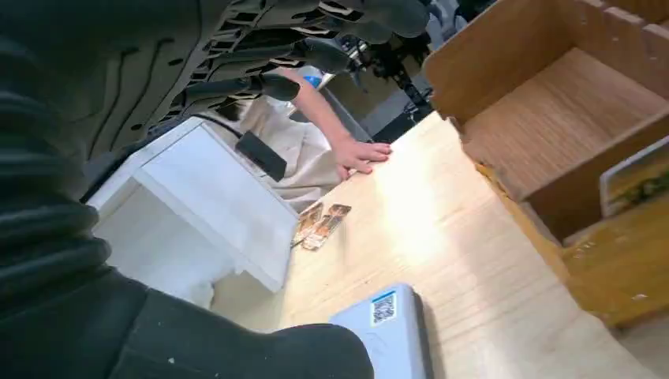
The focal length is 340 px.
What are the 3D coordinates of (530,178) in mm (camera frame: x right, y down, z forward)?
(116, -10, 210)

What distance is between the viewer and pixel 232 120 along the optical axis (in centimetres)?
74.3

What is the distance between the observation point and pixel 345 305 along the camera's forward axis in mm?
335

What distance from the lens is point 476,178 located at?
1.092ft

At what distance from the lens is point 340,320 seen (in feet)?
0.939

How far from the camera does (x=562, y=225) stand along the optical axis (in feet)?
0.557

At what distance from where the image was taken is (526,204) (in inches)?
6.36

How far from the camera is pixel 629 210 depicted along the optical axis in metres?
0.132

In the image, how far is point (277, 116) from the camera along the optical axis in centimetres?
83.7

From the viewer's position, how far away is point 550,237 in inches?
5.74
